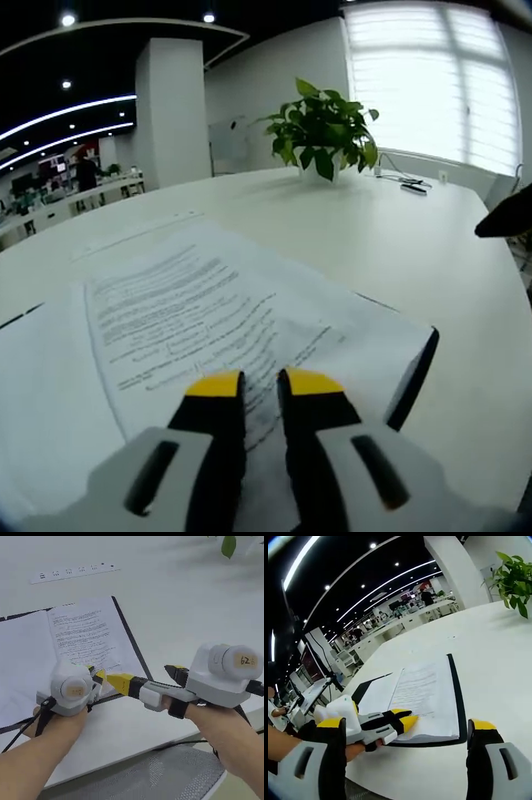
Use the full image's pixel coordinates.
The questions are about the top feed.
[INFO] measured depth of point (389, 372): 106 mm
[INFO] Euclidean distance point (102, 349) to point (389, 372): 188 mm
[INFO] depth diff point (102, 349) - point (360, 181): -695 mm
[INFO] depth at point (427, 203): 532 mm
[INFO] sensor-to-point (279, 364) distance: 124 mm
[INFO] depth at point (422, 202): 547 mm
